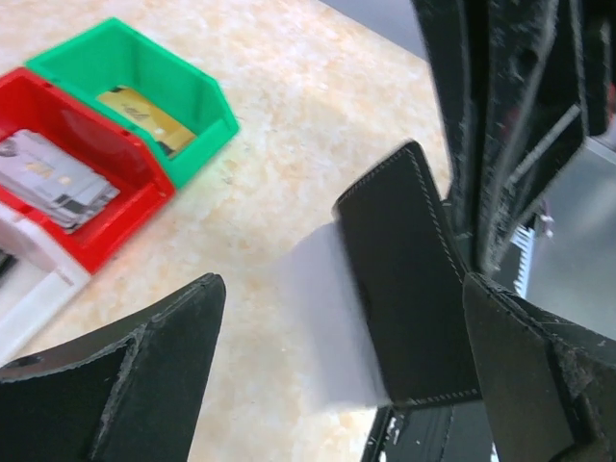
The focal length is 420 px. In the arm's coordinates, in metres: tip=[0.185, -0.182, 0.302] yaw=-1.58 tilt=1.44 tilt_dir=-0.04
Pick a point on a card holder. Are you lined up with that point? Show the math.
Card holder: at (405, 264)
Going straight down, the gripper lands at: (264, 413)
Error right in the picture ≈ 0.030 m
Error up in the picture ≈ 0.018 m
Picture right, in the arm's axes = (cos(yaw), sin(yaw)) = (cos(-1.58), sin(-1.58)) = (-0.009, -1.000)
Picture up, in the arm's axes = (-sin(yaw), cos(yaw)) = (1.000, -0.009)
Move = error right × picture right + error up × picture up = 0.030 × (-0.009, -1.000) + 0.018 × (1.000, -0.009) = (0.018, -0.030) m
New position = tip + move = (0.185, -0.182) + (0.018, -0.030) = (0.203, -0.212) m
Length of the move = √(0.018² + (-0.030)²) = 0.035 m
Lined up (within 0.02 m)? 0.035 ≥ 0.02, so no
